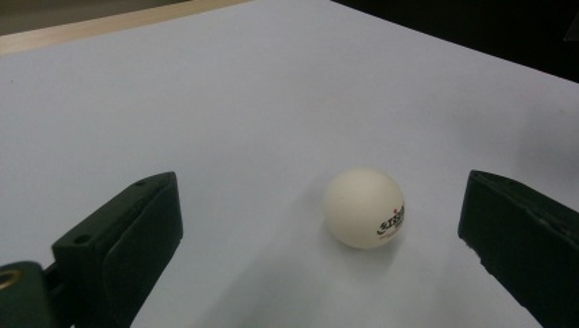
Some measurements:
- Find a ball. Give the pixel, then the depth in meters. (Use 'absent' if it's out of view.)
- x=365, y=208, 0.132 meters
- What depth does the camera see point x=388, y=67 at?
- 0.310 meters
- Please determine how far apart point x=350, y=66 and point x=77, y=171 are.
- 0.251 meters
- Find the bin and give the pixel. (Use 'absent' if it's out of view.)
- absent
